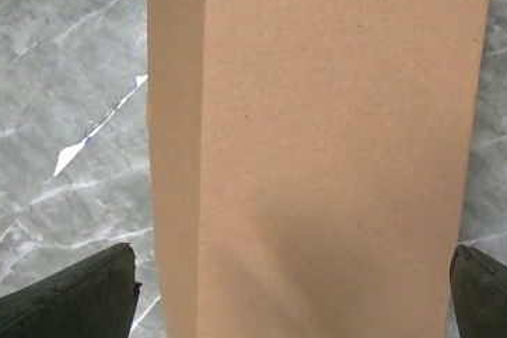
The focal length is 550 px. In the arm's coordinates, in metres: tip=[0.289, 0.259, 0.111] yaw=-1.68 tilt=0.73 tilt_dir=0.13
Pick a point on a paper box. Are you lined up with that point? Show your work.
Paper box: pixel (318, 21)
Spot straight below the gripper: (322, 224)
Error right in the image ≈ 0.000 m
Error up in the image ≈ 0.066 m
Image right, in the arm's axes = (cos(yaw), sin(yaw)) = (cos(-1.68), sin(-1.68)) = (-0.109, -0.994)
Image up, in the arm's axes = (-sin(yaw), cos(yaw)) = (0.994, -0.109)
Move = error right × image right + error up × image up = 0.000 × (-0.109, -0.994) + 0.066 × (0.994, -0.109) = (0.066, -0.007) m
New position = tip + move = (0.289, 0.259) + (0.066, -0.007) = (0.355, 0.252) m
Distance to move = √(0.066² + (-0.007)²) = 0.066 m
Lined up (within 0.02 m)? 0.066 ≥ 0.02, so no
